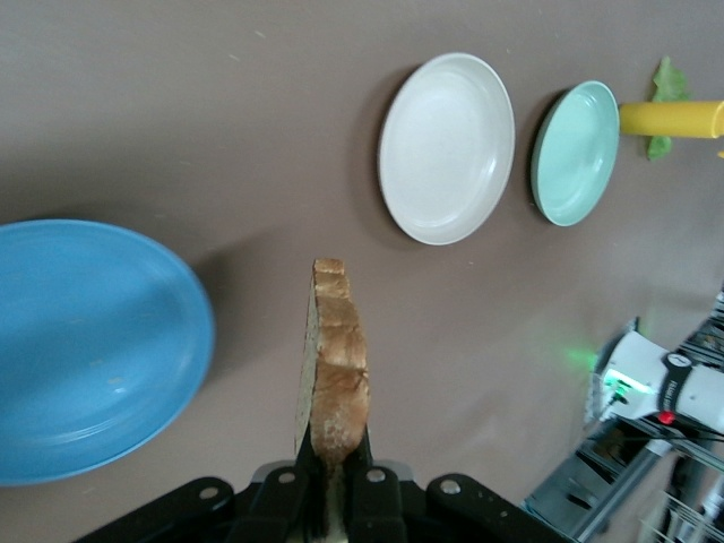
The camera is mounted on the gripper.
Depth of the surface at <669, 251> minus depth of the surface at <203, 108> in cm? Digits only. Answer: 67.9
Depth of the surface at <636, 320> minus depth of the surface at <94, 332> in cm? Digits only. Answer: 69.1
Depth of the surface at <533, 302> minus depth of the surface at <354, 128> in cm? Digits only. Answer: 29.3
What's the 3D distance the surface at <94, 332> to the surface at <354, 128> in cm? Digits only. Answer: 28.2
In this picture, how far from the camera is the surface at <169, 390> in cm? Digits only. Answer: 37.3
